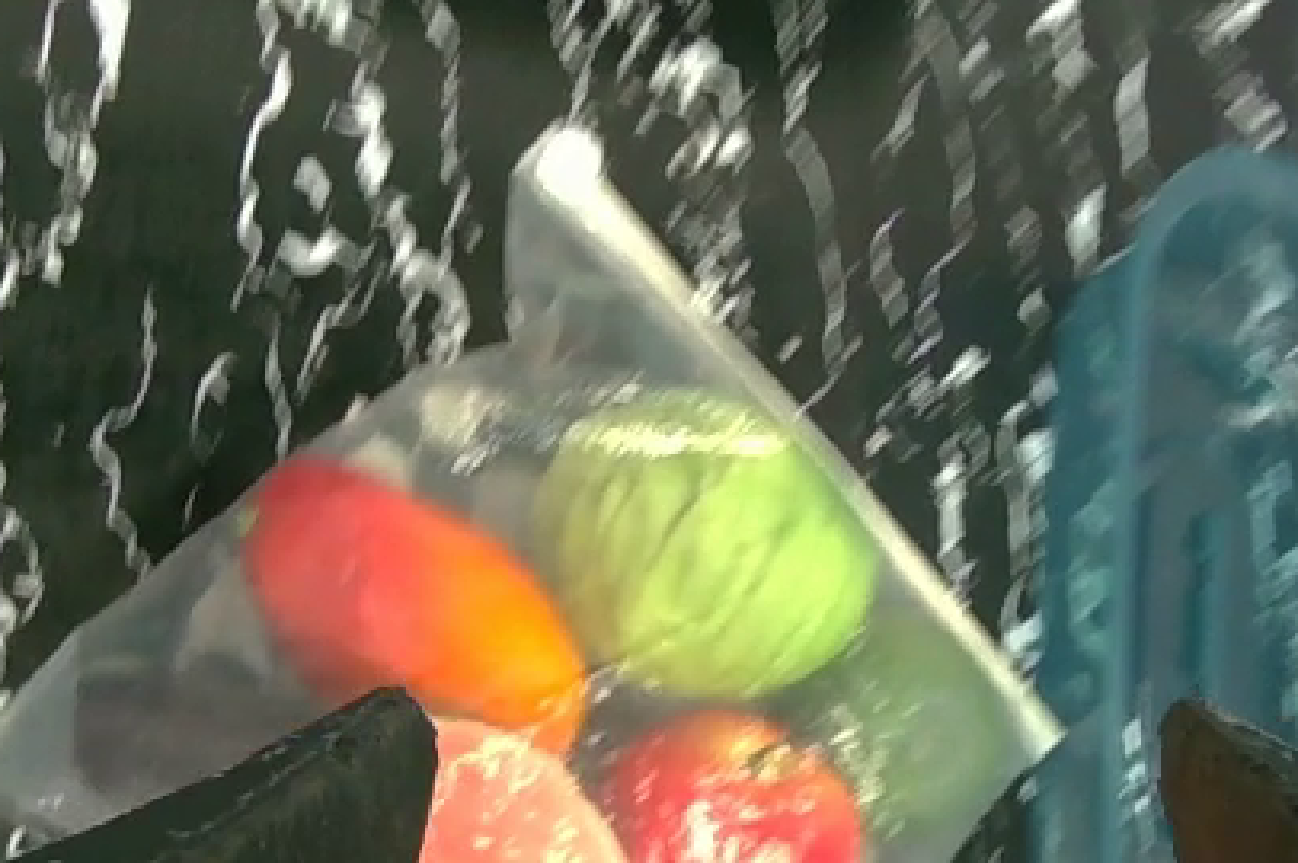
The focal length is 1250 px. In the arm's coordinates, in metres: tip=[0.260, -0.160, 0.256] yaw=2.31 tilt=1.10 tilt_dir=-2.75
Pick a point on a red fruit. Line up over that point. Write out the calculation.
Red fruit: pixel (733, 816)
Where the gripper would land: (323, 709)
Gap right in the picture ≈ 0.089 m
Gap up in the picture ≈ -0.027 m
Picture right, in the arm's axes = (cos(yaw), sin(yaw)) = (cos(2.31), sin(2.31)) = (-0.674, 0.739)
Picture up, in the arm's axes = (-sin(yaw), cos(yaw)) = (-0.739, -0.674)
Move = gap right * picture right + gap up * picture up = 0.089 * (-0.674, 0.739) + (-0.027) * (-0.739, -0.674) = (-0.040, 0.084) m
Goal = tip + move = (0.260, -0.160) + (-0.040, 0.084) = (0.220, -0.076) m
Length of the move = sqrt((-0.040)^2 + 0.084^2) = 0.093 m
Lined up before moving (within 0.02 m)? 0.093 >= 0.02, so no
